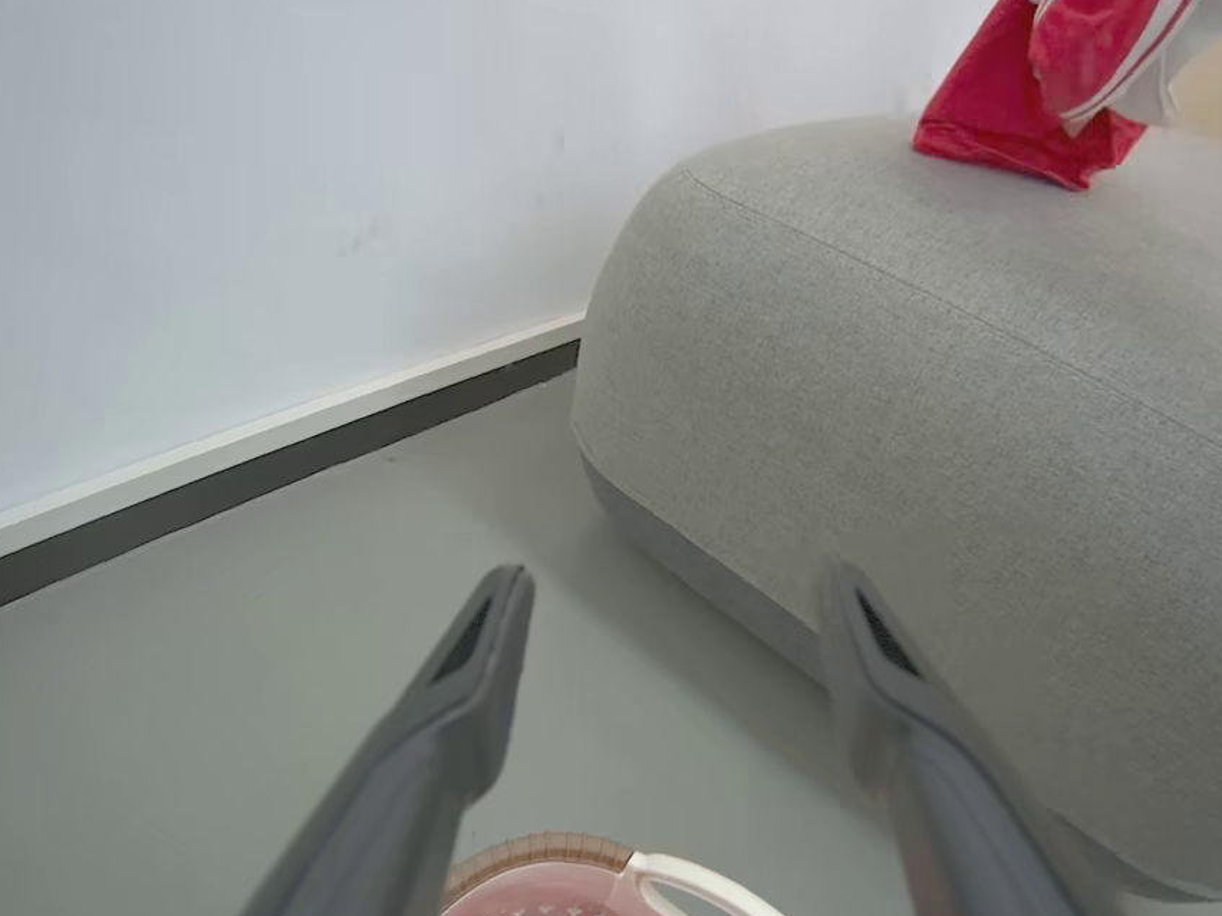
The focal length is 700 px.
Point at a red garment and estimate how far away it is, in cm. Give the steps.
Location: (991, 127)
Edge pixels: (961, 57), (1118, 163)
Apparent size = √((1118 − 961)² + (163 − 57)²) = 189 px
True size ≈ 11.9 cm
Depth = focal length × true size / apparent size = 700 × 11.9 / 189 = 44.1 cm
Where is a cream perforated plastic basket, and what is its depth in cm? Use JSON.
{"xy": [563, 880], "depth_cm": 30.2}
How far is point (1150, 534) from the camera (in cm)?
32.8
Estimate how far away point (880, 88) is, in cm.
102.6
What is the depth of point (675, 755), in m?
0.506
